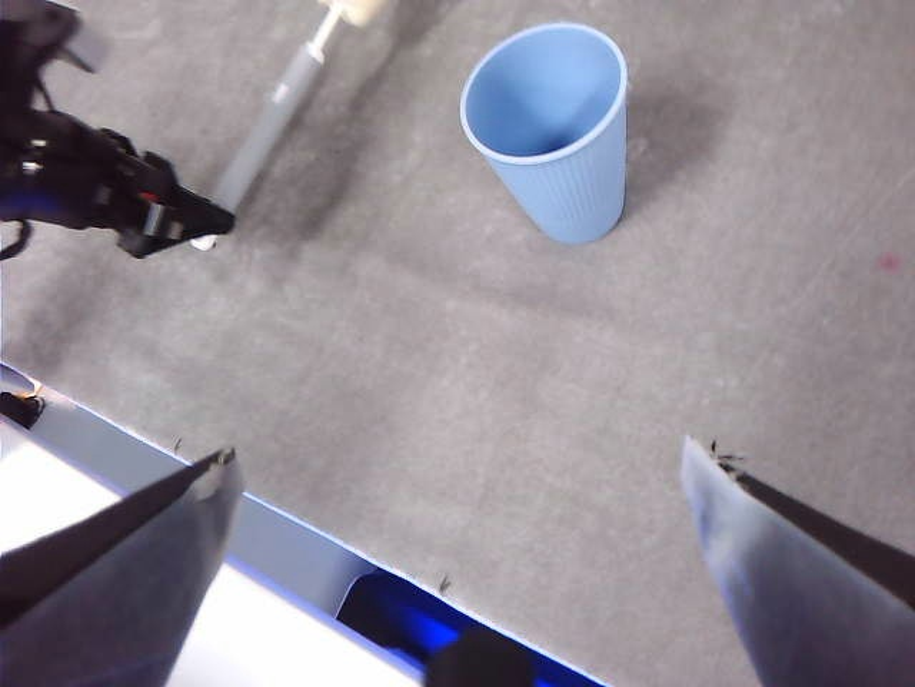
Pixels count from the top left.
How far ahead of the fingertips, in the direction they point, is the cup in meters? around 0.274 m
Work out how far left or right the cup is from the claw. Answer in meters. right by 0.044 m
